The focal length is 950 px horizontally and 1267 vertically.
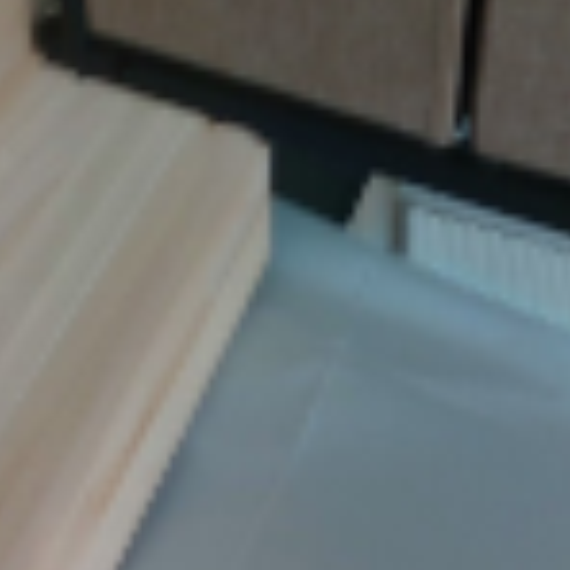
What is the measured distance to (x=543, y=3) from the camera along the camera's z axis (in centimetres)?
40.8

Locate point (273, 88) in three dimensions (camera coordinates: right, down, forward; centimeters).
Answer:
(-0.6, -7.2, 46.9)

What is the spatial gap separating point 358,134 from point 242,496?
15.06 inches

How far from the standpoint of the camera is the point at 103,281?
0.631 metres

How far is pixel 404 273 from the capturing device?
969 mm

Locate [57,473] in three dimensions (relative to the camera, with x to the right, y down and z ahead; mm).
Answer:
(-149, 93, 615)

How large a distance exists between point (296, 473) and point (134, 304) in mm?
206

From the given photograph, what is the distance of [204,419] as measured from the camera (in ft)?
2.736

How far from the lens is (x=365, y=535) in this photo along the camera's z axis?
0.774 m

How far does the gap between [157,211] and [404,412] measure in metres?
0.290

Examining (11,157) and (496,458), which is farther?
(496,458)

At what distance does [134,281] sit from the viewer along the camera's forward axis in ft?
2.206

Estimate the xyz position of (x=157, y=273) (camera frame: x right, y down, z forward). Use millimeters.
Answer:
(-95, -7, 704)

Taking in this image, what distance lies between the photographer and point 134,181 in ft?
2.128

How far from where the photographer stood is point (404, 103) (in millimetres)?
446

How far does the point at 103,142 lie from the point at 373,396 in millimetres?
359

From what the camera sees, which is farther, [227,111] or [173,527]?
[173,527]

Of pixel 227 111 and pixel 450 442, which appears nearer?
pixel 227 111

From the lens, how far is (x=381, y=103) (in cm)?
45.0

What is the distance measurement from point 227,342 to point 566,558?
314 millimetres

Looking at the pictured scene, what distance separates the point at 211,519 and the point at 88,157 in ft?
0.921
